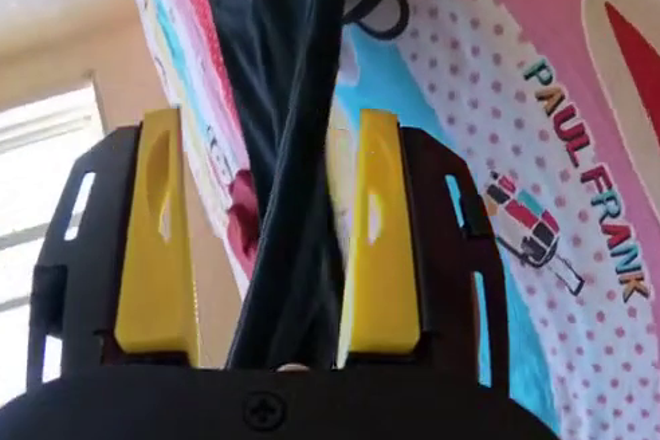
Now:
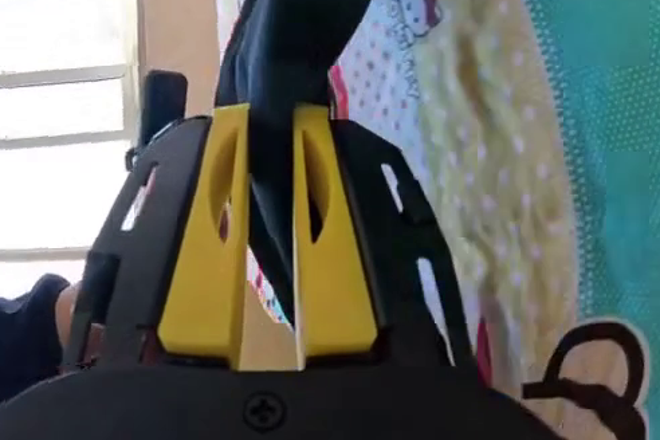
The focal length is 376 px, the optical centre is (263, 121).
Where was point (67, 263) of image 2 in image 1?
hidden
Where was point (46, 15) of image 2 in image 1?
[22, 172]
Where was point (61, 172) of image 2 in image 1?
hidden
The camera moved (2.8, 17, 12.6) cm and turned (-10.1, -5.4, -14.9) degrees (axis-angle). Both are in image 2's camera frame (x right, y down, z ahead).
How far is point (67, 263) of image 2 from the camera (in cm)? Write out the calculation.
In image 1: hidden, so can't triangulate
Depth by eye ≈ 144.0 cm
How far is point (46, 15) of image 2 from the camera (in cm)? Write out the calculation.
In image 1: (22, 172)
Lens distortion: too large to triangulate
Depth by eye ≈ 157.1 cm
